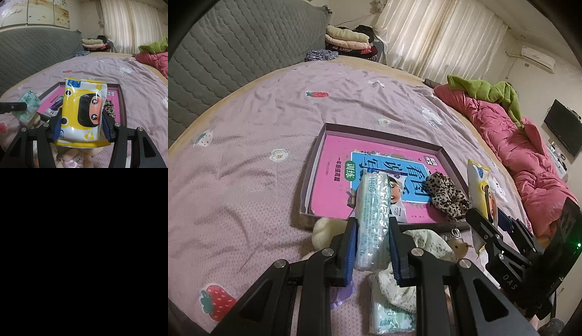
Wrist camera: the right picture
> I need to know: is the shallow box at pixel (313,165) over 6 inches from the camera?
Yes
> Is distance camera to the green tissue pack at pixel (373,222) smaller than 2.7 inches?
No
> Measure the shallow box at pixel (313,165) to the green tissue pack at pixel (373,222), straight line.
6.8 inches
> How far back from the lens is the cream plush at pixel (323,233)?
5.8 inches
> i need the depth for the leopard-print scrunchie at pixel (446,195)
10.0 inches
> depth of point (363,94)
20.2 inches
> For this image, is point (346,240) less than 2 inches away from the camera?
No
